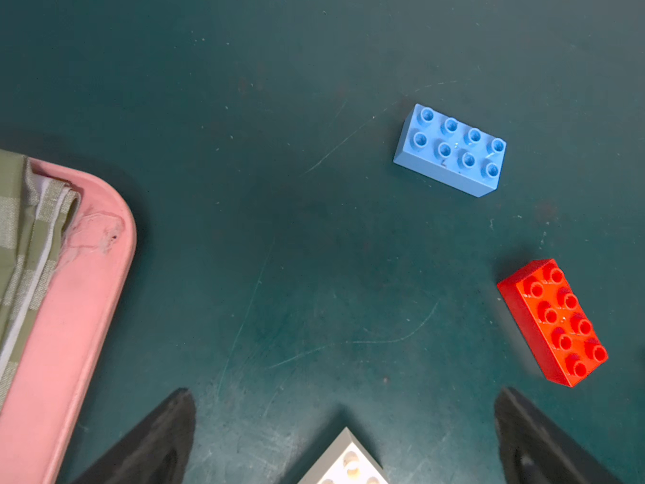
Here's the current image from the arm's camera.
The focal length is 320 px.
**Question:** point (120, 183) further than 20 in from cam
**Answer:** No

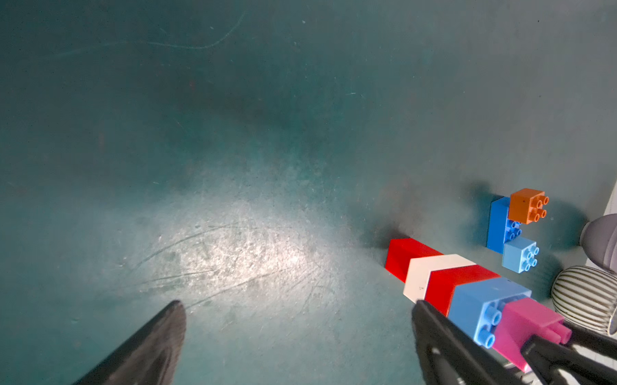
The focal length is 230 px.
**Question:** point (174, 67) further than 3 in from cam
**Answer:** Yes

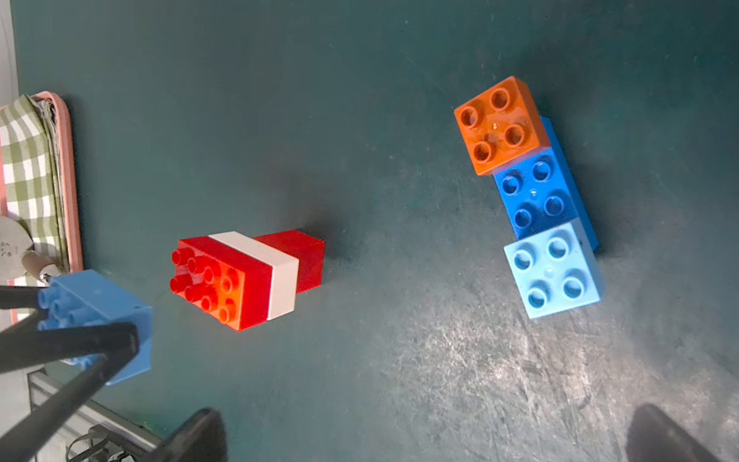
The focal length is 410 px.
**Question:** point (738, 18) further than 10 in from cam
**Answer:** No

